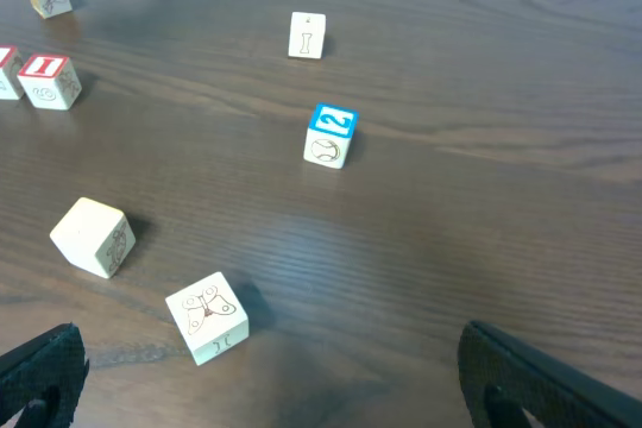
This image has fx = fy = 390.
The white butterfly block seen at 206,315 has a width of 3 cm.
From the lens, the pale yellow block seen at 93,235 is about 20 cm away.
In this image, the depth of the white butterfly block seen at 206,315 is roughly 18 cm.
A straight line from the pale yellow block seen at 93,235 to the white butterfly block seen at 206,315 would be 8 cm long.
